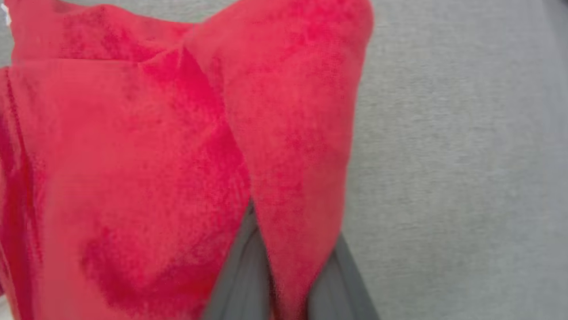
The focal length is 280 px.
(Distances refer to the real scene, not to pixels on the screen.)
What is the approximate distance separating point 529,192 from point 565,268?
5.4 cm

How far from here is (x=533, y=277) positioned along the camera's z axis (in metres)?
0.170

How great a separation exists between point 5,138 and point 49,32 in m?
0.066

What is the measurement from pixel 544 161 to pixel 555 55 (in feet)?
0.272

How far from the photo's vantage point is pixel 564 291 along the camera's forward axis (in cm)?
17.1

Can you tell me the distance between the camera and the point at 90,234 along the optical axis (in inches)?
5.68

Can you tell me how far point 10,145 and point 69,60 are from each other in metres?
0.057

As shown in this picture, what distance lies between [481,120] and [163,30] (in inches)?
8.29

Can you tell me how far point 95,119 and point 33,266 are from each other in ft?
0.276

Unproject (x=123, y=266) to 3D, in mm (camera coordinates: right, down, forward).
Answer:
(-82, 54, 142)

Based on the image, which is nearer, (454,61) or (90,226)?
(90,226)

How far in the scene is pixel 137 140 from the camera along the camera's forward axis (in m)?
0.156

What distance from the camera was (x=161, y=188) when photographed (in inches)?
5.97

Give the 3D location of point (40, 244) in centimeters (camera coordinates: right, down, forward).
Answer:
(-13.0, 4.5, 14.6)

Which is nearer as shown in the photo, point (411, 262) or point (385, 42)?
point (411, 262)

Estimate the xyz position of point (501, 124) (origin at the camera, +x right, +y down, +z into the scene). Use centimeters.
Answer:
(14.3, -2.3, 18.1)

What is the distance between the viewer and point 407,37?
0.617 feet

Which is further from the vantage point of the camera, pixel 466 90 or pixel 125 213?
pixel 466 90

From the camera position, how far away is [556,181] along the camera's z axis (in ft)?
0.587

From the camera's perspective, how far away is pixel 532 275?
0.557ft

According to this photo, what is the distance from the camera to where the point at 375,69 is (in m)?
0.182
